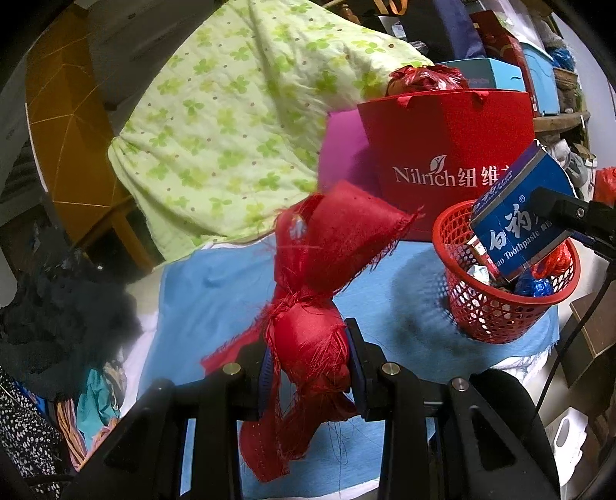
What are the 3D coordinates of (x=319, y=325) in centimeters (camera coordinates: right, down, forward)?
(0.5, 2.7, 10.0)

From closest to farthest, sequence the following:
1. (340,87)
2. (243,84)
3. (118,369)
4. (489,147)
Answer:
(489,147), (118,369), (340,87), (243,84)

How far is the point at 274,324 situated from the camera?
0.10 meters

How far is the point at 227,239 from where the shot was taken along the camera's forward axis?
36.39 inches

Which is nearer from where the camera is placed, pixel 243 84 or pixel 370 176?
pixel 370 176

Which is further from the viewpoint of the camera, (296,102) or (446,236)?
(296,102)

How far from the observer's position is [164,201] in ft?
3.03

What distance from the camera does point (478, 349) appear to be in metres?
0.26

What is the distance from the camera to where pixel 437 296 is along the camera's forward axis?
368 millimetres

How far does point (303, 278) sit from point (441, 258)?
22.0cm

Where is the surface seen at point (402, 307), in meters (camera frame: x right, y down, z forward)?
(0.164, 0.075, 0.385)

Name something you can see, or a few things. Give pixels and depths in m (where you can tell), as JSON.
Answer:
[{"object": "knotted red cloth scrap", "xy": [323, 269], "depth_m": 0.104}, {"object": "box", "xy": [519, 219]}, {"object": "blue sheet", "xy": [216, 292], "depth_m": 0.686}, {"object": "red basket", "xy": [500, 307]}]

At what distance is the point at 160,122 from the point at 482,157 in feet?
4.22

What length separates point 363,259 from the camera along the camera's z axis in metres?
0.10

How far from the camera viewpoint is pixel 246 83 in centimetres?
85.7

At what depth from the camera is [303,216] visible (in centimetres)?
10.8

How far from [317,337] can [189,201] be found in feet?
3.48

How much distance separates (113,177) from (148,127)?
0.31 m
